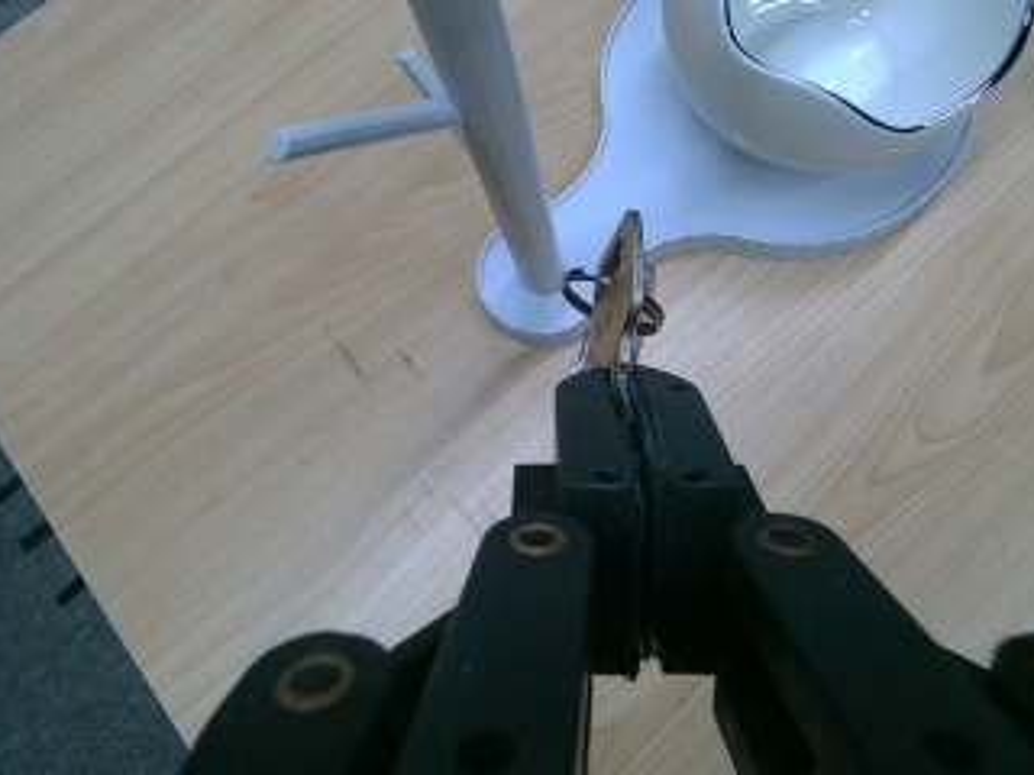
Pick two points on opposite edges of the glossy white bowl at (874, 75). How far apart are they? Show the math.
Actual size ≈ 10.7 cm
Edges: (683, 85), (993, 85)
Size in pixels = 993 - 683 = 310 px
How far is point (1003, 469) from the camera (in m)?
0.277
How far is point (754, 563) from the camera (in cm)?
6.8
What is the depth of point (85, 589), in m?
0.848
